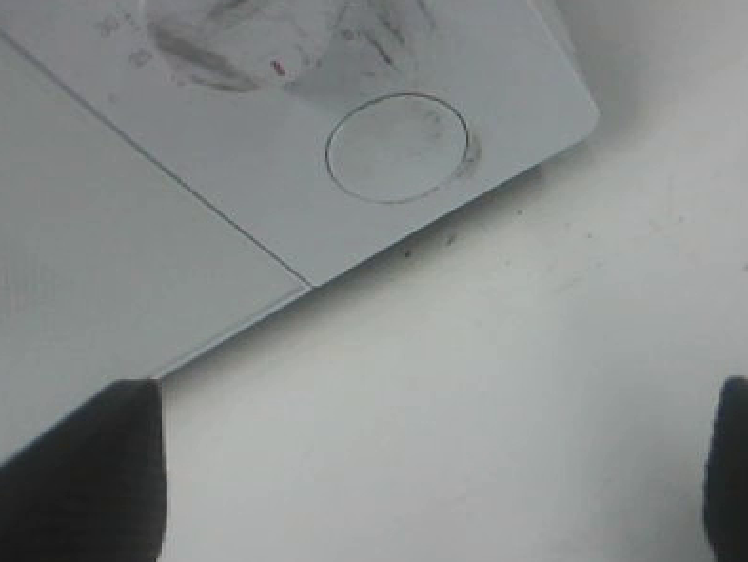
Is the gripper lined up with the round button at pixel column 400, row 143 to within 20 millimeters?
yes
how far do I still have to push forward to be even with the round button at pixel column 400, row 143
roughly 0.122 meters
